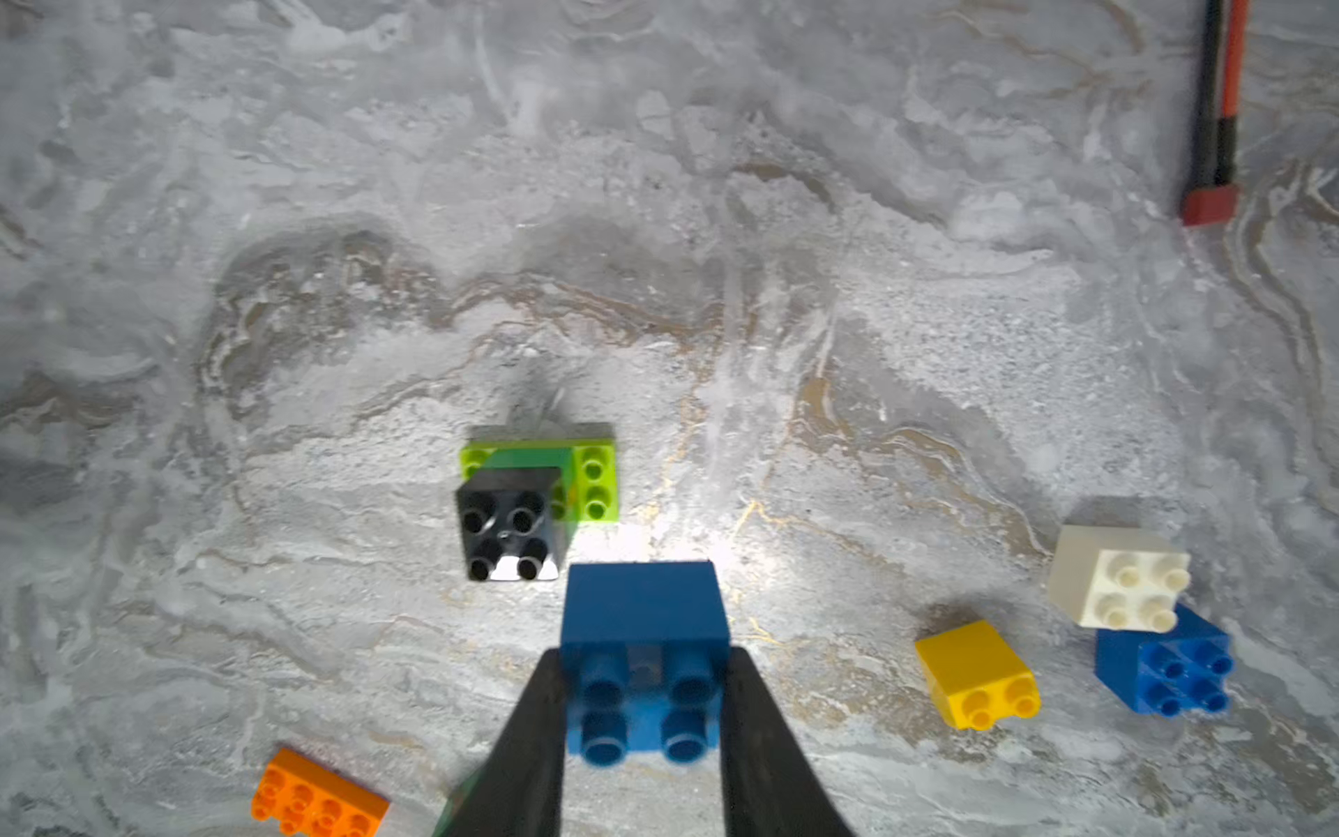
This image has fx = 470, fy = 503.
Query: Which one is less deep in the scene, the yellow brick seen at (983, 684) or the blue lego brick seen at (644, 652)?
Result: The blue lego brick
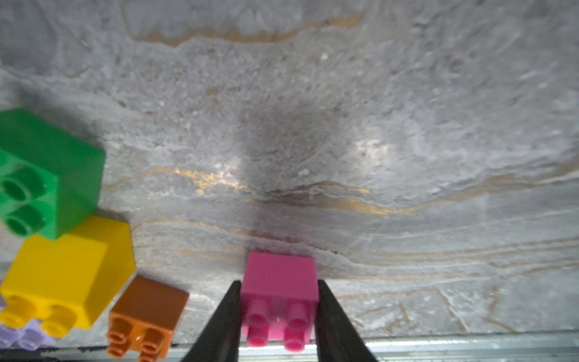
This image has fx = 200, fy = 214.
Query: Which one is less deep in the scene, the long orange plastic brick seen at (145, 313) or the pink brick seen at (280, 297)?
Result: The pink brick
